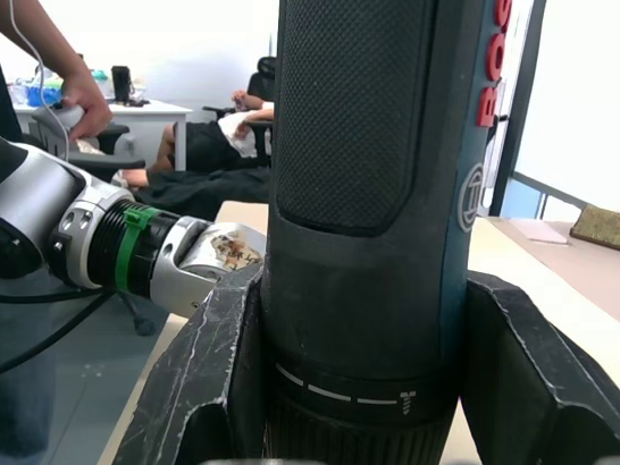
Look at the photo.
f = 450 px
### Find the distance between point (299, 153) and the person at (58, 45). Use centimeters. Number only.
81.6

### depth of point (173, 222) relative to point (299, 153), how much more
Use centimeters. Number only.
20.8

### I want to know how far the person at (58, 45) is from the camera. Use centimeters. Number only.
71.8

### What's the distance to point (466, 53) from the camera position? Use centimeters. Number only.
5.9

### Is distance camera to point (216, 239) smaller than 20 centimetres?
No.

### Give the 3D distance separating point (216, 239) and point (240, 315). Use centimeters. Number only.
19.7

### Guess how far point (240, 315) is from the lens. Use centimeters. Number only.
7.2

